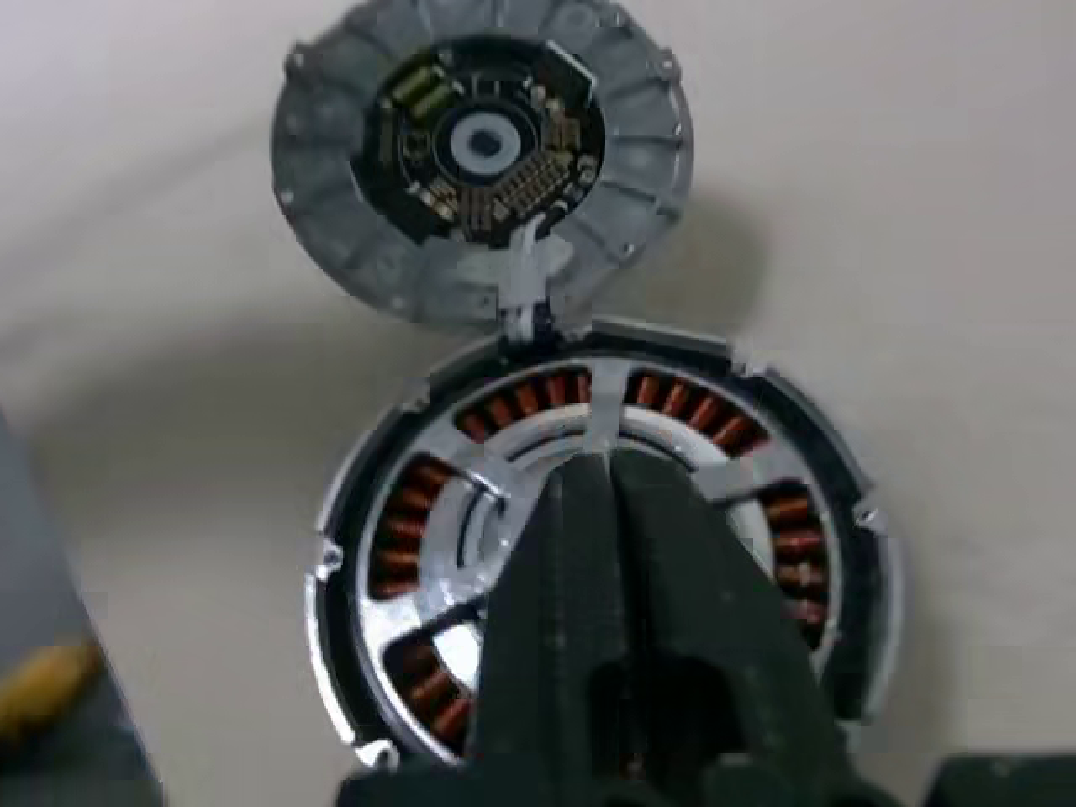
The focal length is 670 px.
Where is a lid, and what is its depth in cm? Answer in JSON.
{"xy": [483, 155], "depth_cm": 13.3}
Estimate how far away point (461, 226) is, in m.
0.130
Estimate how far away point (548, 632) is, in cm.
6.4
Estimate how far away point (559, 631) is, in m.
0.063
